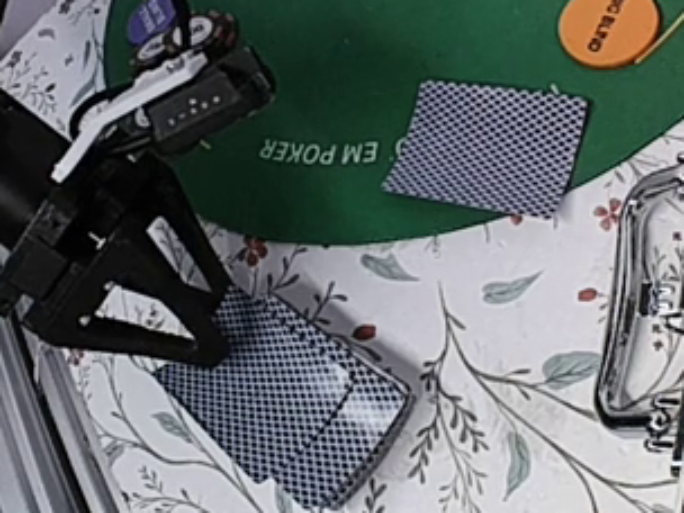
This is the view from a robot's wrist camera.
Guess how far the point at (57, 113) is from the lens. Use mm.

523

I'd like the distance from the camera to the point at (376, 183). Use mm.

367

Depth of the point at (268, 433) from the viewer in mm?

317

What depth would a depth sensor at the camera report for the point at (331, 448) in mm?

302

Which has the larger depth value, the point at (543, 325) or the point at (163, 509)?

point at (163, 509)

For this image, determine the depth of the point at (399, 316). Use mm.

338

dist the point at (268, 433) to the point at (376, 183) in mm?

129

